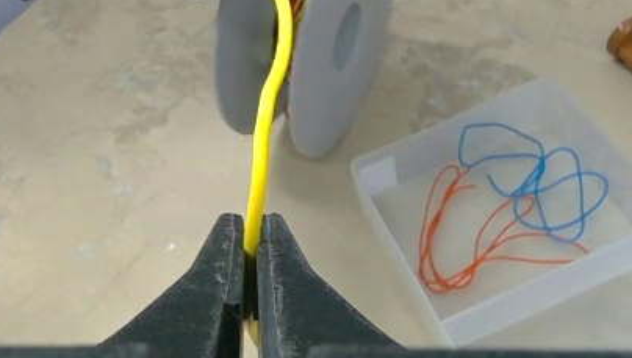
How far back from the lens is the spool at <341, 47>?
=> 51.0 cm
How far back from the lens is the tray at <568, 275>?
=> 46.7 cm
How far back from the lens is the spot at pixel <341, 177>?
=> 58.5 cm
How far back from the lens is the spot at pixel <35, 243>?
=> 60.4 cm
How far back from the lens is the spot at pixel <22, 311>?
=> 56.2 cm
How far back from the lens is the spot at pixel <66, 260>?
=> 58.6 cm
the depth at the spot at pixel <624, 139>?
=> 55.7 cm
